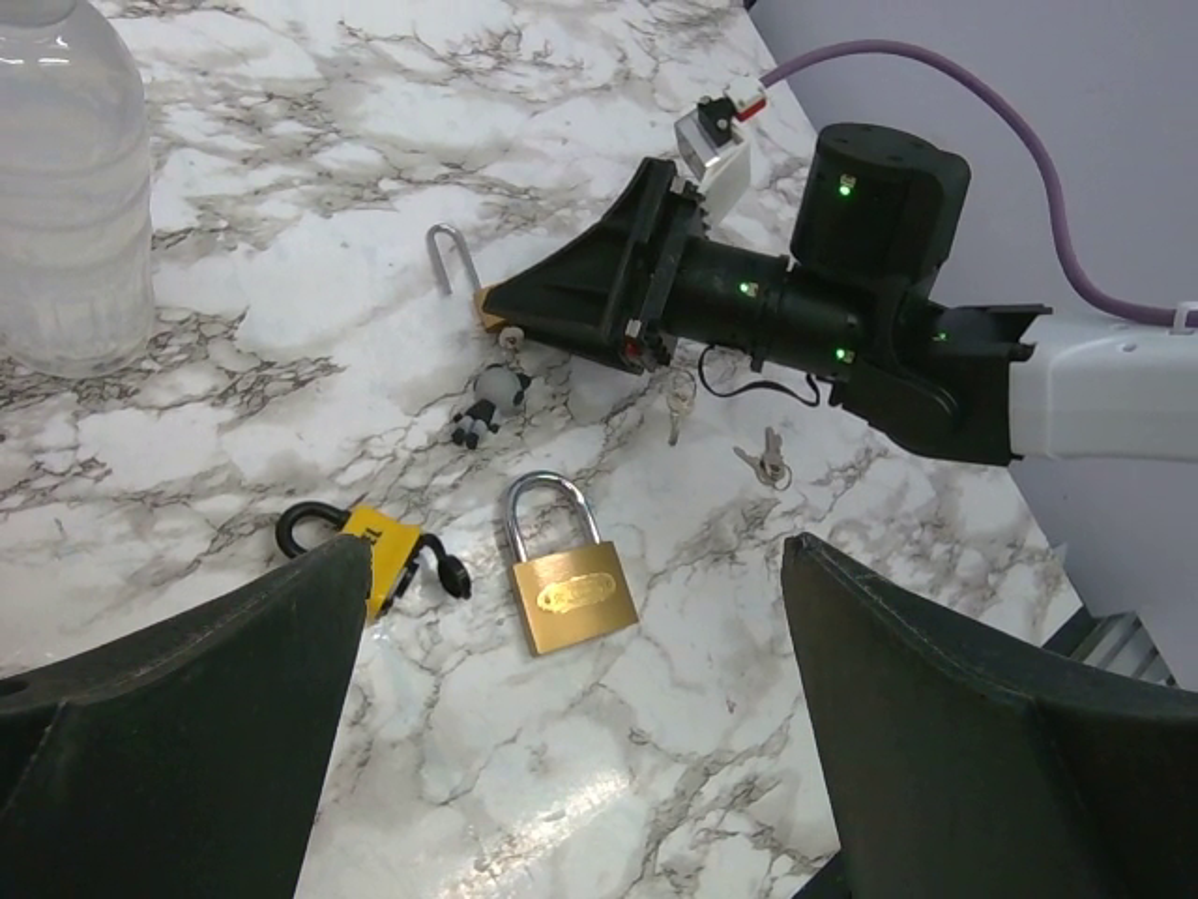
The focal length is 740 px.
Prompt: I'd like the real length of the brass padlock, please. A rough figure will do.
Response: 10 centimetres

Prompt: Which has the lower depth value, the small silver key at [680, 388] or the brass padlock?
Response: The brass padlock

